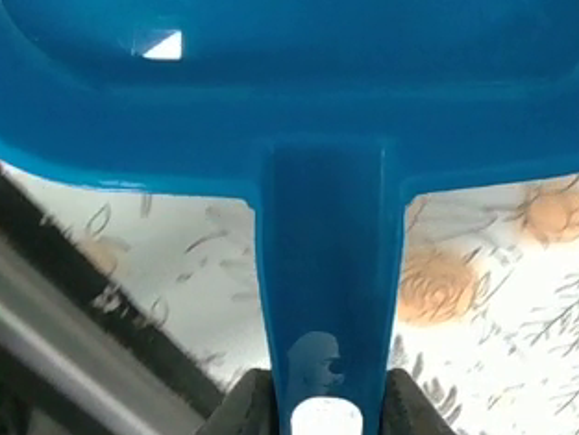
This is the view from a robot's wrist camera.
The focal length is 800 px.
depth reading for the blue dustpan at (x=317, y=0)	12 centimetres.
the surface at (x=561, y=239) distance from viewpoint	20 centimetres.
farther item, the surface at (x=58, y=6) vs the surface at (x=97, y=254)	The surface at (x=97, y=254).
the surface at (x=424, y=60) camera range	12 centimetres.
distance from camera to the surface at (x=319, y=323)	12 centimetres.
camera proximity the surface at (x=430, y=306) vs the surface at (x=389, y=30)	The surface at (x=389, y=30).
